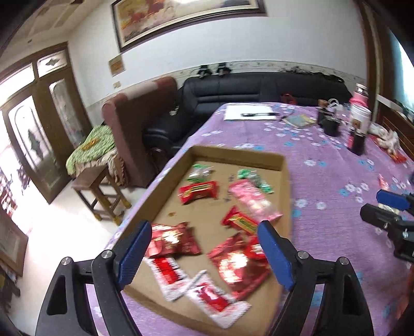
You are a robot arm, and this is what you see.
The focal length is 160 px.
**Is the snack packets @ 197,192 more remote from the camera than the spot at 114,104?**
no

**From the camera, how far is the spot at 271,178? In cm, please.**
28.3 centimeters

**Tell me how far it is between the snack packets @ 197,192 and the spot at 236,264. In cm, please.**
13.6 centimeters

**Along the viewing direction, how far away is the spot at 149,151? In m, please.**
1.389 meters

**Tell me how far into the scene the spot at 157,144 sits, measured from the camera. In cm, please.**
130.7 centimeters

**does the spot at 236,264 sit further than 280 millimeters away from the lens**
no

